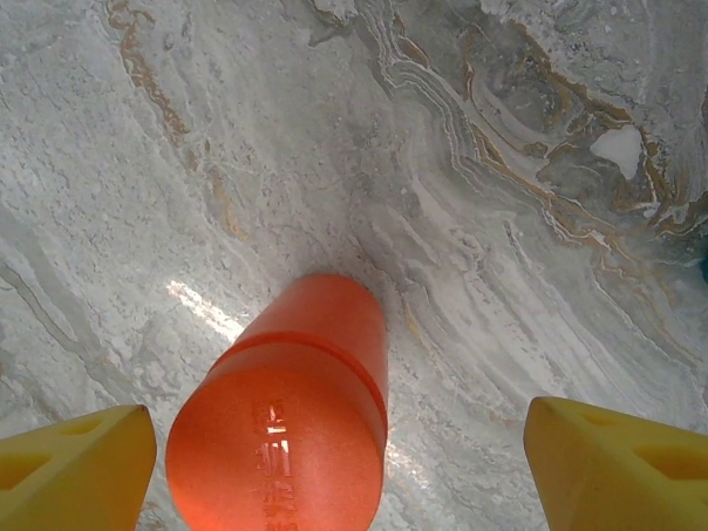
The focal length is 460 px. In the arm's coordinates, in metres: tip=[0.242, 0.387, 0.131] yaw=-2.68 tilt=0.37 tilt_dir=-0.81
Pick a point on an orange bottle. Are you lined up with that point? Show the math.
Orange bottle: at (277, 443)
Going straight down, the gripper lands at: (342, 409)
Gap right in the picture ~ -0.014 m
Gap up in the picture ~ -0.008 m
Picture right, in the arm's axes = (cos(yaw), sin(yaw)) = (cos(-2.68), sin(-2.68)) = (-0.895, -0.445)
Picture up, in the arm's axes = (-sin(yaw), cos(yaw)) = (0.445, -0.895)
Move = gap right * picture right + gap up * picture up = -0.014 * (-0.895, -0.445) + (-0.008) * (0.445, -0.895) = (0.009, 0.013) m
New position = tip + move = (0.242, 0.387) + (0.009, 0.013) = (0.251, 0.400) m
Length of the move = sqrt(0.009**2 + 0.013**2) = 0.016 m
Lined up (within 0.02 m)? 0.016 < 0.02, so yes
